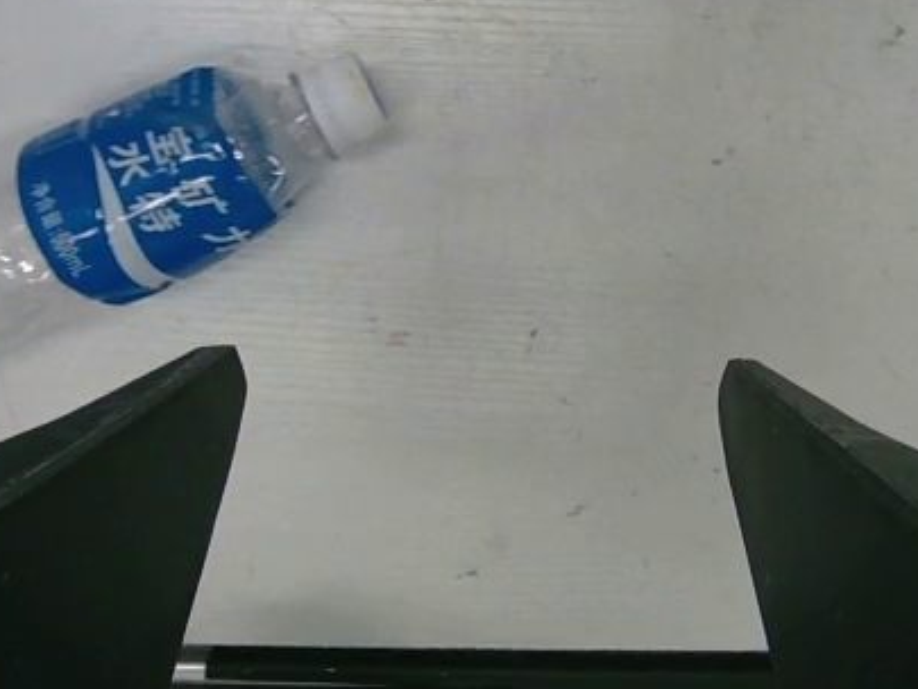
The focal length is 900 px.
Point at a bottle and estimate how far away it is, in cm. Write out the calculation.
Position in the image: (153, 186)
Edges: (36, 136), (112, 305)
Size in pixels = sqrt((112 - 36)**2 + (305 - 136)**2) = 185 px
Physical size ~ 5.8 cm
Distance = focal length * physical size / size in pixels = 900 * 5.8 / 185 = 28.2 cm
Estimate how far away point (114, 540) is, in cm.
10.5
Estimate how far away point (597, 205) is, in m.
0.343
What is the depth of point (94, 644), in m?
0.100
